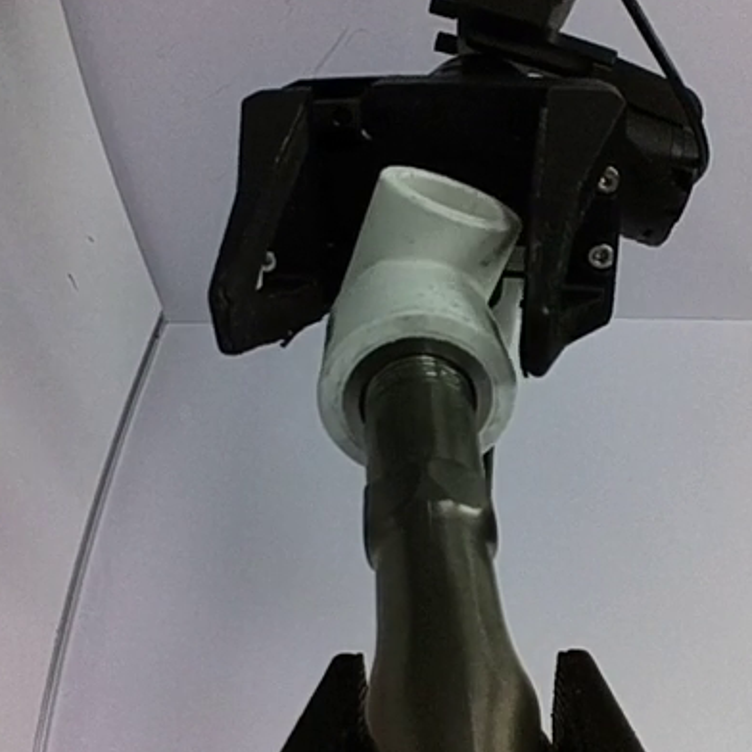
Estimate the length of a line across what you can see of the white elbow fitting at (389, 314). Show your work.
Physical size ≈ 3.3 cm
Edge pixels: (331, 312), (494, 318)
Size in the image = sqrt((494 - 331)^2 + (318 - 312)^2) = 163 px
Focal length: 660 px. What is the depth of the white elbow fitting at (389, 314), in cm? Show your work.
Distance from the camera = focal length * physical size / size in the image = 660 * 3.3 / 163 = 13.4 cm
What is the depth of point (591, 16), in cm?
61.3
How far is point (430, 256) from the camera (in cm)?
13.8
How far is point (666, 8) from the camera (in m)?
0.605
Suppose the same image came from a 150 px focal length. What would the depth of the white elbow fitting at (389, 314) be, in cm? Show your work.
Distance from the camera = focal length * physical size / size in the image = 150 * 3.3 / 163 = 3.0 cm
